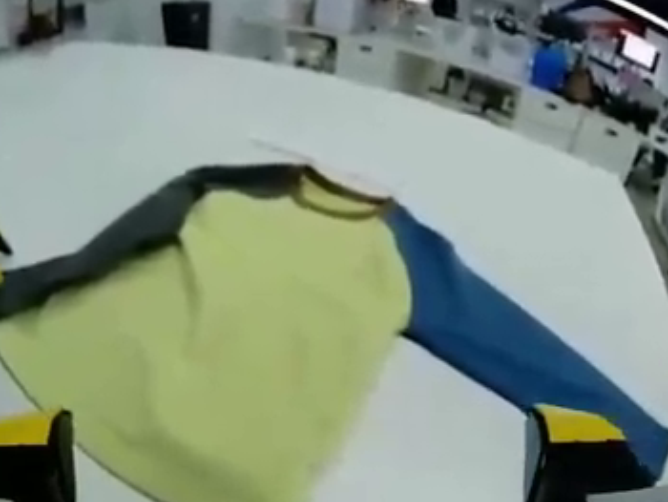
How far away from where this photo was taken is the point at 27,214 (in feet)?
1.326

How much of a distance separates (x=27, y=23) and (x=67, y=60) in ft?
19.479

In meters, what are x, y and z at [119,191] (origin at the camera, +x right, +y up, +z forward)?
(-0.283, 0.078, 0.479)

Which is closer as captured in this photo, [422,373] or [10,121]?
[422,373]

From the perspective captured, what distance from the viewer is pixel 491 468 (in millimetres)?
256

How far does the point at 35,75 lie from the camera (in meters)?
0.987

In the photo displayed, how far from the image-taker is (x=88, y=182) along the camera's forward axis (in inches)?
19.18

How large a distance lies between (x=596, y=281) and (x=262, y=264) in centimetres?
44.6

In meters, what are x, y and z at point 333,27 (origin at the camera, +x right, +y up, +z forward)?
(0.018, 1.458, 2.367)

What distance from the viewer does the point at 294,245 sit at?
438 mm

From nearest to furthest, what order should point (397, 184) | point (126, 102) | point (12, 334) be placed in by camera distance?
point (12, 334)
point (397, 184)
point (126, 102)

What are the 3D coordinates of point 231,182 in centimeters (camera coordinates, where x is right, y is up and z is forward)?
(-13.2, 8.9, 50.8)

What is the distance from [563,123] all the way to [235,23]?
243.1cm

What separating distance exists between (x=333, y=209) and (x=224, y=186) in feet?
0.467

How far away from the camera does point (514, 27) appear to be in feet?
17.582

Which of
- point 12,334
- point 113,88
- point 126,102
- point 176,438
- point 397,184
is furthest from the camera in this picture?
point 113,88

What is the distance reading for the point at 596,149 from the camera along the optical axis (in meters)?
1.929

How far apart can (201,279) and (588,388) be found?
387 millimetres

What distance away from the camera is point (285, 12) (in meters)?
2.433

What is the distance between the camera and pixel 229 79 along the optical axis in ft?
3.306

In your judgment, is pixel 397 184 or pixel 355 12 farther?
pixel 355 12

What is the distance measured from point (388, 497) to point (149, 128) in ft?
2.261

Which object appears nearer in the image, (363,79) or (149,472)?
(149,472)
